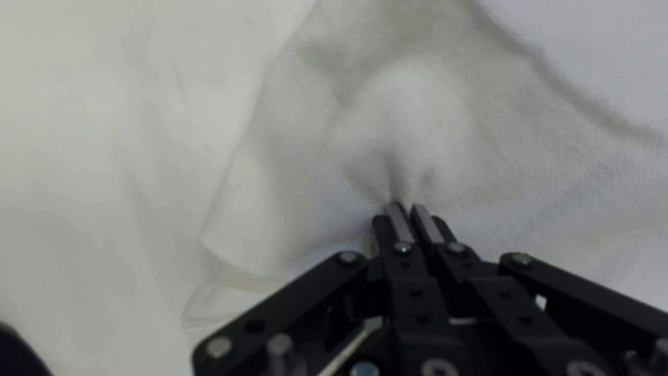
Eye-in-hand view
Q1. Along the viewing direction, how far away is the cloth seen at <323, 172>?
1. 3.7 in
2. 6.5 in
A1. 2

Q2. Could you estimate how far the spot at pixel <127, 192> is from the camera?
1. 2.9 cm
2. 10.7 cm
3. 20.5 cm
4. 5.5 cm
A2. 3

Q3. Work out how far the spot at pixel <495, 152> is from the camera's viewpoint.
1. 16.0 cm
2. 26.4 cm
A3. 1

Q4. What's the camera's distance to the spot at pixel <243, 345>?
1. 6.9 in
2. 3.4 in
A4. 2

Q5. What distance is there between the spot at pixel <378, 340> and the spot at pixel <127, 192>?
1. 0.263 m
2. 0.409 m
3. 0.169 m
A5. 3

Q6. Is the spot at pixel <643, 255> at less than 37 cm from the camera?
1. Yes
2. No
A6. 1

